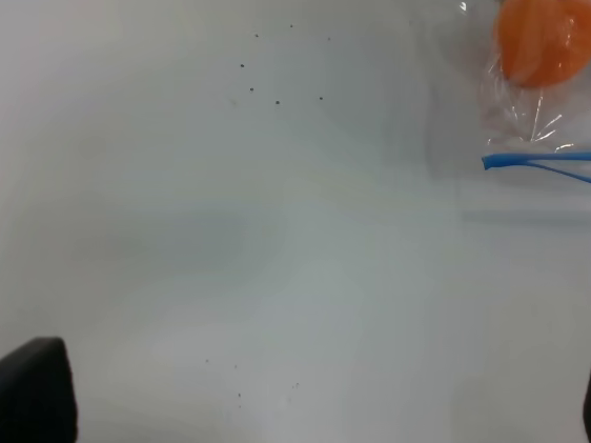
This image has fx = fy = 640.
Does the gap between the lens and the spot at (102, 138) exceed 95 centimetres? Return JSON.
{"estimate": false}
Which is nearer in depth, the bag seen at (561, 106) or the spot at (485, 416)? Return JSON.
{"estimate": "spot at (485, 416)"}
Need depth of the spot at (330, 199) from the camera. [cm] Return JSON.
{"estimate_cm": 43.0}
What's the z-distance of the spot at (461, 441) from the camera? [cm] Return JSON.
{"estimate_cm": 34.7}
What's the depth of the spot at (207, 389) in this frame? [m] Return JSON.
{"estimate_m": 0.363}
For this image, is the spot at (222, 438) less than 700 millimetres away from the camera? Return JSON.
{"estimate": true}
